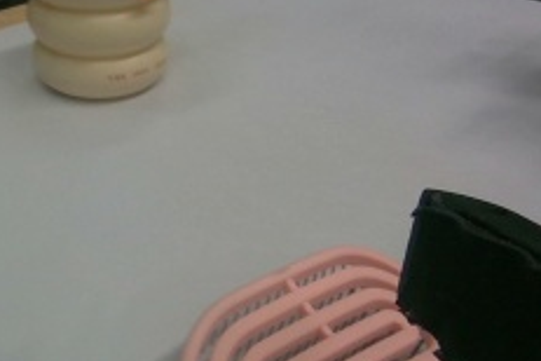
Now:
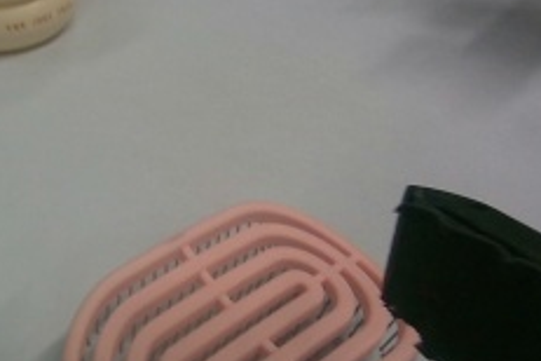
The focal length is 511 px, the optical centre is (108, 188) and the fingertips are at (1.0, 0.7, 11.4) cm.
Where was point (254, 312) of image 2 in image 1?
[353, 343]
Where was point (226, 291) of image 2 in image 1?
[326, 323]
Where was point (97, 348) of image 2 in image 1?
out of view
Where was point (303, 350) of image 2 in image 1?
out of view
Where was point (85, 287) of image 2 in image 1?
[197, 307]
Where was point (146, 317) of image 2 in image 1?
[256, 338]
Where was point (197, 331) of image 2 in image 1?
[302, 355]
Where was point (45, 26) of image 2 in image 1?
[143, 78]
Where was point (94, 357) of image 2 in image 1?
out of view
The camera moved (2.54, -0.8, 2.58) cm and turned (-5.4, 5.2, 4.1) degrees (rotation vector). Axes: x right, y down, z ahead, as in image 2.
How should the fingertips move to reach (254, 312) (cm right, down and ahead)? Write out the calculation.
In image 1: (353, 343)
Lens distortion: small
Without the rotation = (353, 343) rotated by (5.4, -5.2, -4.1) degrees = (302, 272)
Parallax in x = 302 - 254 = 48 px
Pixels from centre = 302 - 108 = 194 px
Depth = (focal length × move right - pixels from centre × move ahead) / parallax = (511 × 2.54 - 194 × 2.58) / 48 = (1297.94 - 500.52) / 48 = 797.42 / 48 = 16.6 cm
Right of the camera = (x - centre x) × depth / focal length = (254 - 108) × 16.6 / 511 = 4.7 cm
Down from the camera = (y - centre y) × depth / focal length = (312 - 188) × 16.6 / 511 = 4.0 cm
From the fingertips = (right, down, depth) - fingertips = (4.7, 4.0, 16.6) - (1.0, 0.7, 11.4) = (3.7, 3.3, 5.2) cm
Would the fingertips close on that exact spot? no
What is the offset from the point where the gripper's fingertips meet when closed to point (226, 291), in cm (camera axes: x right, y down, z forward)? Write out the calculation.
In image 1: (326, 323)
Lens distortion: small
Without the rotation = (326, 323) rotated by (5.4, -5.2, -4.1) degrees = (277, 256)
Parallax in x = 277 - 226 = 51 px
Pixels from centre = 277 - 108 = 169 px
Depth = (focal length × move right - pixels from centre × move ahead) / parallax = (511 × 2.54 - 169 × 2.58) / 51 = (1297.94 - 436.02) / 51 = 861.92 / 51 = 16.9 cm
Right of the camera = (x - centre x) × depth / focal length = (226 - 108) × 16.9 / 511 = 3.9 cm
Down from the camera = (y - centre y) × depth / focal length = (291 - 188) × 16.9 / 511 = 3.4 cm
From the fingertips = (right, down, depth) - fingertips = (3.9, 3.4, 16.9) - (1.0, 0.7, 11.4) = (2.9, 2.7, 5.5) cm
Would the fingertips close on that exact spot? no
